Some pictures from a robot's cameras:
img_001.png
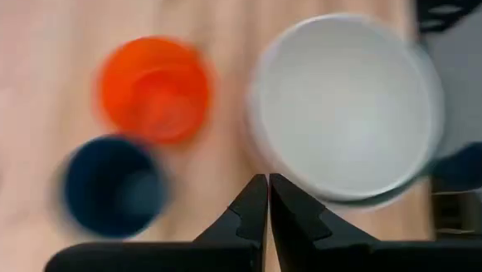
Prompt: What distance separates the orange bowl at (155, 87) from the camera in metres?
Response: Looking through the camera, the orange bowl at (155, 87) is about 0.321 m away.

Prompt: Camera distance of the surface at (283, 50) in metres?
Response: Along the camera's viewing axis, the surface at (283, 50) is 0.221 m out.

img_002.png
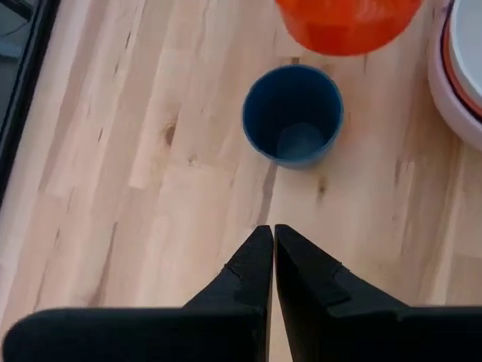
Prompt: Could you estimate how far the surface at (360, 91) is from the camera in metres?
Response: The z-distance from the camera to the surface at (360, 91) is 0.343 m.

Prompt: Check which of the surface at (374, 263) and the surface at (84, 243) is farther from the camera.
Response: Of the surface at (374, 263) and the surface at (84, 243), the more remote from the camera is the surface at (84, 243).

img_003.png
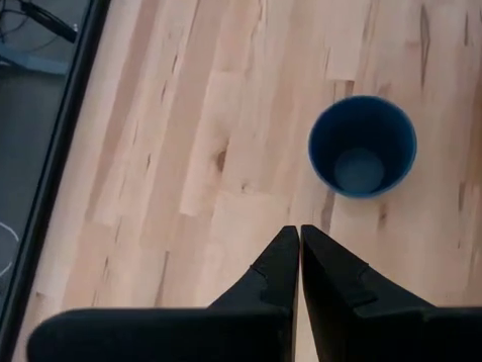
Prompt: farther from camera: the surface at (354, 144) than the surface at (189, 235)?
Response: No

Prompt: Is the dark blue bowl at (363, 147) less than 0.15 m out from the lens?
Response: No

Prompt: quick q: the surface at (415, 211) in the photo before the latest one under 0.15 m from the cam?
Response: No

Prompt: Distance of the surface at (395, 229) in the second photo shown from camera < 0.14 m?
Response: No

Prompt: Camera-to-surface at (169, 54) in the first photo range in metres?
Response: Measured from the camera, the surface at (169, 54) in the first photo is 0.309 m away.

